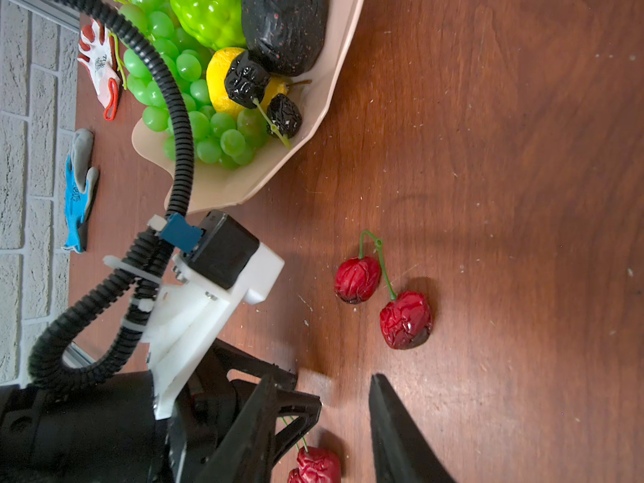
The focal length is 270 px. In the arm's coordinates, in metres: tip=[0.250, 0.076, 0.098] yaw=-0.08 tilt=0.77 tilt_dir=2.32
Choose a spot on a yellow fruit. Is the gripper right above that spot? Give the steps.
Yellow fruit: pixel (221, 61)
Spot straight below the gripper: (393, 333)
Gap right in the picture: about -0.119 m
Gap up in the picture: about 0.174 m
Picture right, in the arm's axes = (cos(yaw), sin(yaw)) = (cos(-0.08), sin(-0.08)) = (0.997, -0.080)
Picture up, in the arm's axes = (-sin(yaw), cos(yaw)) = (0.080, 0.997)
Move = gap right * picture right + gap up * picture up = -0.119 * (0.997, -0.080) + 0.174 * (0.080, 0.997) = (-0.105, 0.183) m
Goal = tip + move = (0.250, 0.076) + (-0.105, 0.183) = (0.145, 0.259) m
Length of the move = sqrt((-0.105)^2 + 0.183^2) = 0.211 m
Lined up (within 0.02 m)? 0.211 >= 0.02, so no
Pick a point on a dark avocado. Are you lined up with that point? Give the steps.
Dark avocado: pixel (283, 25)
Spot straight below the gripper: (393, 333)
Gap right in the picture: about -0.058 m
Gap up in the picture: about 0.173 m
Picture right, in the arm's axes = (cos(yaw), sin(yaw)) = (cos(-0.08), sin(-0.08)) = (0.997, -0.080)
Picture up, in the arm's axes = (-sin(yaw), cos(yaw)) = (0.080, 0.997)
Move = gap right * picture right + gap up * picture up = -0.058 * (0.997, -0.080) + 0.173 * (0.080, 0.997) = (-0.044, 0.177) m
Goal = tip + move = (0.250, 0.076) + (-0.044, 0.177) = (0.206, 0.253) m
Length of the move = sqrt((-0.044)^2 + 0.177^2) = 0.182 m
Lined up (within 0.02 m)? 0.182 >= 0.02, so no
